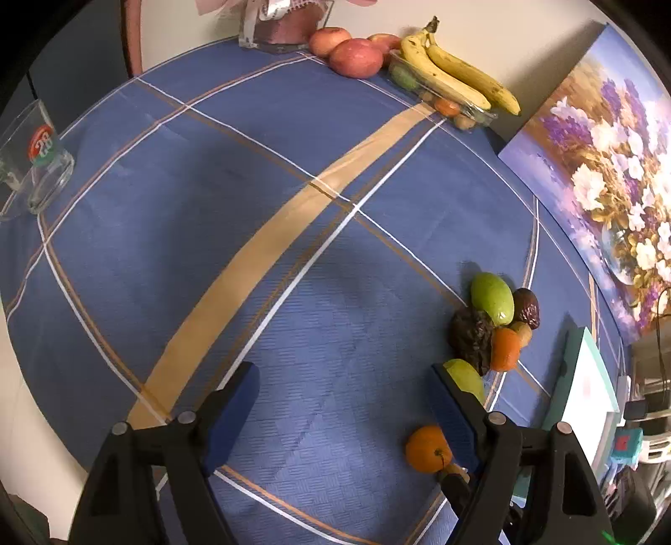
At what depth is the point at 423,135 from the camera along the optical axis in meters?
0.265

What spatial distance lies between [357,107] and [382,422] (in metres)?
0.331

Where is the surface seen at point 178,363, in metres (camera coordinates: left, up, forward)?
(0.104, -0.045, 0.139)

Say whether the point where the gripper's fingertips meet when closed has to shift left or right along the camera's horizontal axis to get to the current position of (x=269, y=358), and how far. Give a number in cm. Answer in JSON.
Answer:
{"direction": "left", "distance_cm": 4.4}

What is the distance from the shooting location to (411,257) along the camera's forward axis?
20.5cm

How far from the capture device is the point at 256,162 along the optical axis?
0.194 metres

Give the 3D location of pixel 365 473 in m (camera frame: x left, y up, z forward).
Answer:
(-0.018, -0.125, 0.148)

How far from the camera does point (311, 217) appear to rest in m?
0.192

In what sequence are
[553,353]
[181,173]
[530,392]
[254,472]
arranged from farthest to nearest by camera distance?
[553,353]
[530,392]
[181,173]
[254,472]

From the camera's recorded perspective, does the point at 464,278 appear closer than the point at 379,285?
No

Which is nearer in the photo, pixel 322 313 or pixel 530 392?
pixel 322 313

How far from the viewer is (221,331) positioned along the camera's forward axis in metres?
0.152

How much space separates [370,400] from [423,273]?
0.358 ft

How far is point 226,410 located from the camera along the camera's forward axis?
2.71 inches

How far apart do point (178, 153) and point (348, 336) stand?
22.4 centimetres

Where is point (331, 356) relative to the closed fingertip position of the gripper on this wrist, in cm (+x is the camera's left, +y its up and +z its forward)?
(0.5, -0.6, 3.6)

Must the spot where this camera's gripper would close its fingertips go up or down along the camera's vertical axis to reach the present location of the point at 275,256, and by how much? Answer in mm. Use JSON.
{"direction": "up", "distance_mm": 61}

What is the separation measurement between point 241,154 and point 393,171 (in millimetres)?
145

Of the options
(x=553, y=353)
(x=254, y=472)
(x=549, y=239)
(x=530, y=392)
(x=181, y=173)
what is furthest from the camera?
(x=549, y=239)

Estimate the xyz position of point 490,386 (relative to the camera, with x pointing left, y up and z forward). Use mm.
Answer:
(-135, -83, 192)

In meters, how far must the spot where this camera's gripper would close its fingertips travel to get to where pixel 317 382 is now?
0.039

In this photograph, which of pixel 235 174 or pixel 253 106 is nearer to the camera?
pixel 235 174

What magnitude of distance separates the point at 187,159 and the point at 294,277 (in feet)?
0.499

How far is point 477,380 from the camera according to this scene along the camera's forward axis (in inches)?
6.06

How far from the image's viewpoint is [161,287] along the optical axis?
14.8cm

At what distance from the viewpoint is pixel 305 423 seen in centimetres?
15.0

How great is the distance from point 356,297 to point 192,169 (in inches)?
7.03
